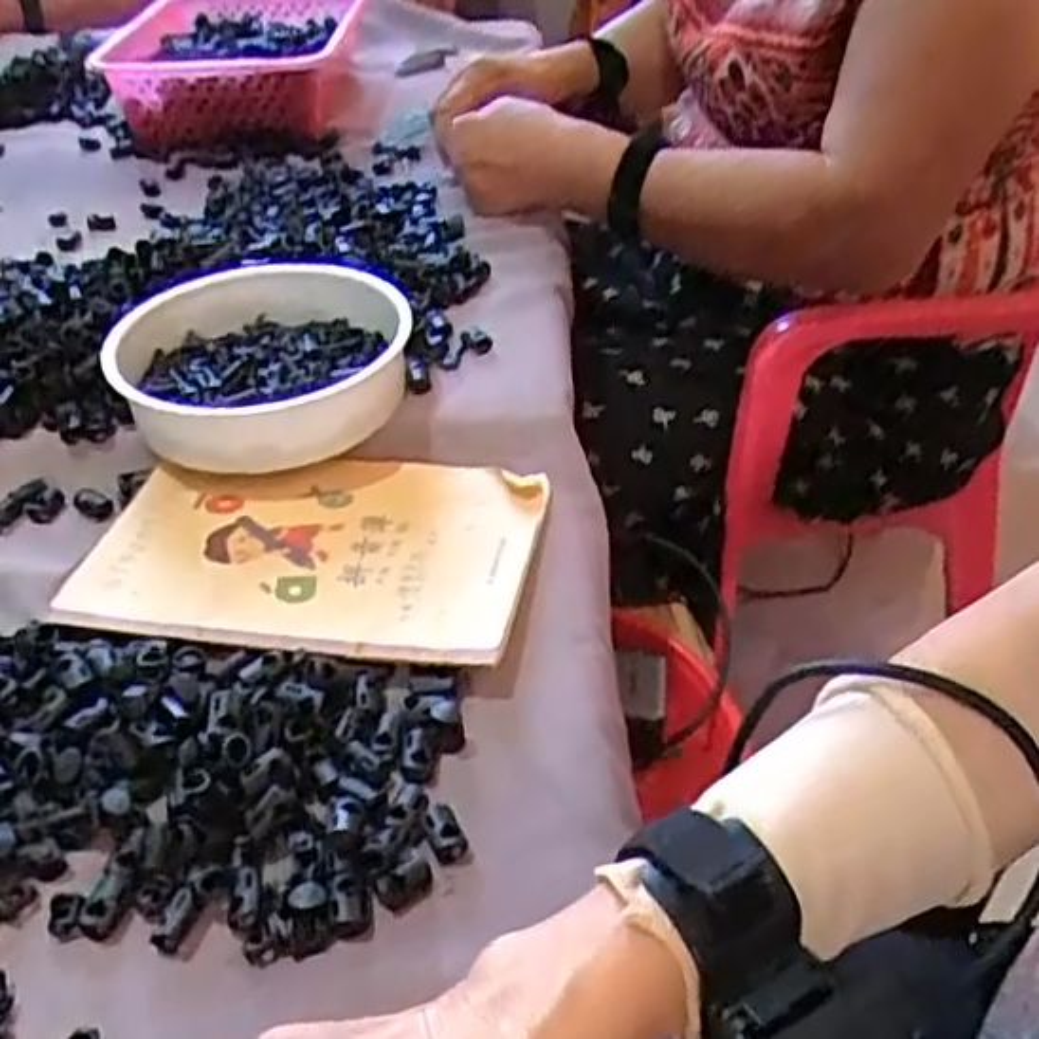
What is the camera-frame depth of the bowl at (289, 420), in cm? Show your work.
Edge pixels: (100, 368), (404, 368)
Actual size across the view ≈ 17.2 cm
Size in the image = 404 − 100 = 304 px
Focal length ≈ 1080 px
Distance from the camera = focal length × actual size ÷ size in the image = 1080 × 17.2 ÷ 304 = 61.1 cm
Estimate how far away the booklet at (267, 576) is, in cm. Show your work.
Edge pixels: (97, 541), (528, 576)
Actual size across the view ≈ 21.0 cm
Size in the image = √((528 − 97)² + (576 − 541)²) = 432 px
Distance from the camera = focal length × actual size ÷ size in the image = 1080 × 21.0 ÷ 432 = 52.5 cm
